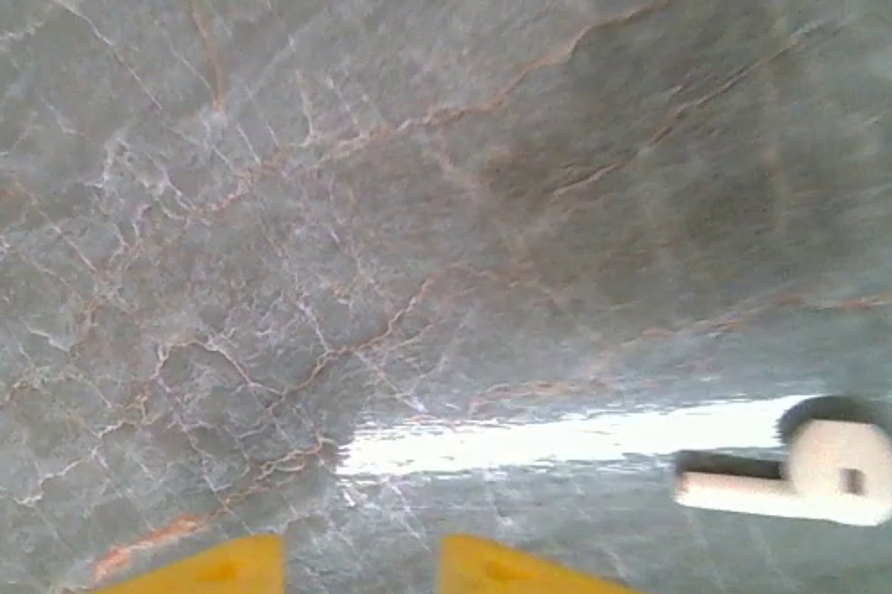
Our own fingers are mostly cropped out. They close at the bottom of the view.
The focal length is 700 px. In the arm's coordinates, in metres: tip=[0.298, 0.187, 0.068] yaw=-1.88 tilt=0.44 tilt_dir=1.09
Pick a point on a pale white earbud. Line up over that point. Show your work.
Pale white earbud: at (844, 471)
Where the gripper would land: (475, 391)
Offset right in the image ≈ 0.061 m
Offset up in the image ≈ 0.002 m
Image right, in the arm's axes = (cos(yaw), sin(yaw)) = (cos(-1.88), sin(-1.88)) = (-0.304, -0.953)
Image up, in the arm's axes = (-sin(yaw), cos(yaw)) = (0.953, -0.304)
Move = offset right × image right + offset up × image up = 0.061 × (-0.304, -0.953) + 0.002 × (0.953, -0.304) = (-0.017, -0.059) m
New position = tip + move = (0.298, 0.187) + (-0.017, -0.059) = (0.281, 0.128) m
Length of the move = √((-0.017)² + (-0.059)²) = 0.061 m
Already lined up (within 0.02 m)? 0.061 ≥ 0.02, so no
